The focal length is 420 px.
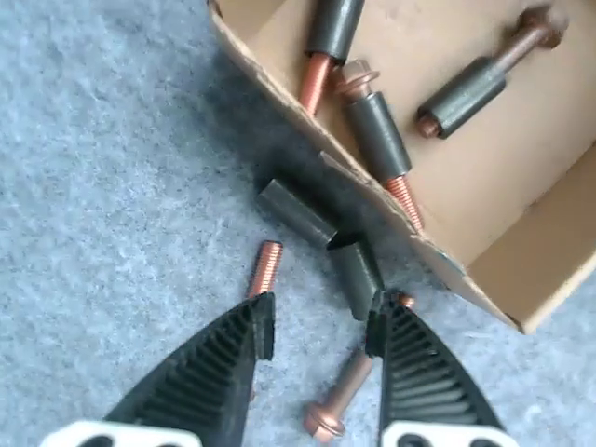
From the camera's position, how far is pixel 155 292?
0.177 metres

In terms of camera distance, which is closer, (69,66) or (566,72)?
(69,66)

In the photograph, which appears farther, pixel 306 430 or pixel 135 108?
pixel 306 430

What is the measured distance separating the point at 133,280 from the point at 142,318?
0.66 inches

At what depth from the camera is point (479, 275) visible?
0.185 m

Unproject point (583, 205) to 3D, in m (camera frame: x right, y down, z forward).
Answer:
(0.112, -0.007, 0.172)

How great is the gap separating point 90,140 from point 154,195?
0.104 ft

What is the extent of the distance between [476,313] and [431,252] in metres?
0.070

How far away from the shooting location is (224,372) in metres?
0.090

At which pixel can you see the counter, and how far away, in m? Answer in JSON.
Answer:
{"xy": [113, 186], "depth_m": 0.170}

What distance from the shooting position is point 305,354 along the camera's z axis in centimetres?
18.9

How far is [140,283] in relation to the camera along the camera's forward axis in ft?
0.577

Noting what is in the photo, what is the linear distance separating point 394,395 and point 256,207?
11.0cm

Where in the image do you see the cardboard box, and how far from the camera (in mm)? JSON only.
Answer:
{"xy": [549, 270], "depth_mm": 158}

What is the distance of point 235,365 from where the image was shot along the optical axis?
93mm

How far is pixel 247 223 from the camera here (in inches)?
7.03

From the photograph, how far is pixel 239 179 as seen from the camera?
0.176 meters

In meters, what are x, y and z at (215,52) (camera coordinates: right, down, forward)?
(-0.038, -0.069, 0.170)
